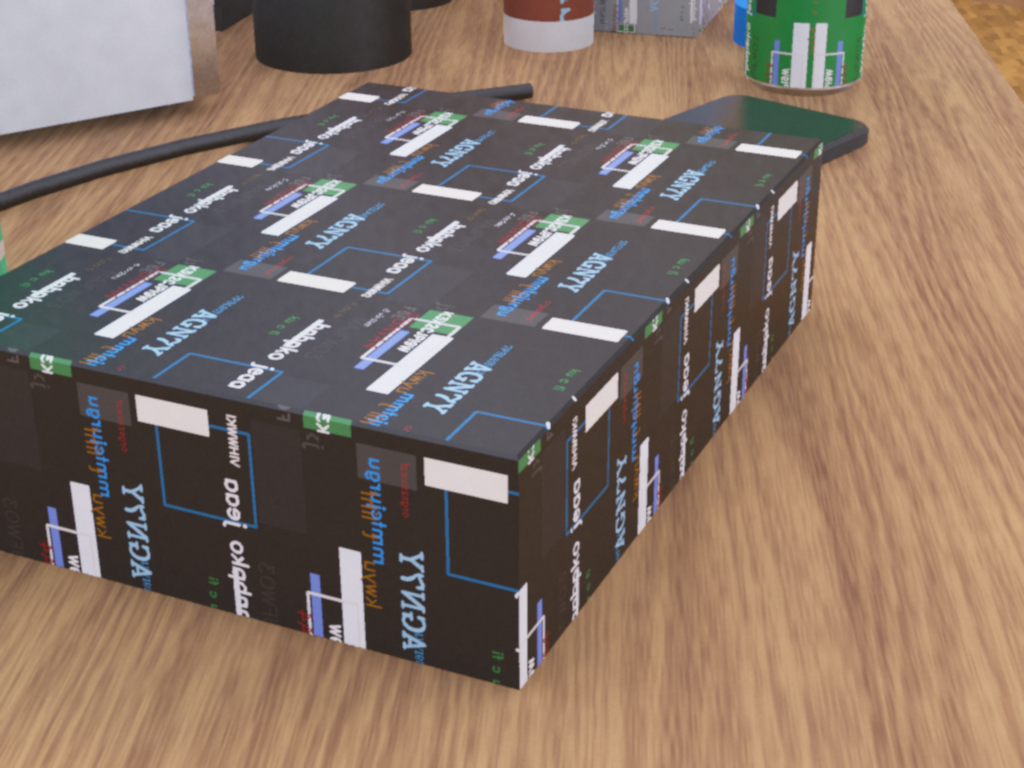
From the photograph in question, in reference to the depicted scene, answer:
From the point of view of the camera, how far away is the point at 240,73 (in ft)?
2.657

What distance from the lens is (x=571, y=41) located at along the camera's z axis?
84.0 centimetres

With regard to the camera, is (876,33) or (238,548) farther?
(876,33)

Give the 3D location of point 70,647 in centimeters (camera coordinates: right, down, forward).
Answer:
(-9.9, 5.9, 38.7)

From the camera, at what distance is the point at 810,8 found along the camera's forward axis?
2.457 ft

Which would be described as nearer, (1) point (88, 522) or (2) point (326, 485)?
(2) point (326, 485)

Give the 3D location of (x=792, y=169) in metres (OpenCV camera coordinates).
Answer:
(0.082, -0.063, 0.504)

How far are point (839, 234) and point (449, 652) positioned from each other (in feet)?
0.972

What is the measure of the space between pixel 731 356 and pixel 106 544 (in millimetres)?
178

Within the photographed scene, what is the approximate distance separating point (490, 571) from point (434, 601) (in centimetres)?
1.7

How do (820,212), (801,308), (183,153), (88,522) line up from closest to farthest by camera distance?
(88,522)
(801,308)
(820,212)
(183,153)

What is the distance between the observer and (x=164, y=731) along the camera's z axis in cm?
35.9

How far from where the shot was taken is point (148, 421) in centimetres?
38.5

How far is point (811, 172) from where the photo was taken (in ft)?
1.717

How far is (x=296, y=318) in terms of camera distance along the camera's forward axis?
40.9 cm

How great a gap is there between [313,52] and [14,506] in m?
0.431

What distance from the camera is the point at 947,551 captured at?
1.383ft
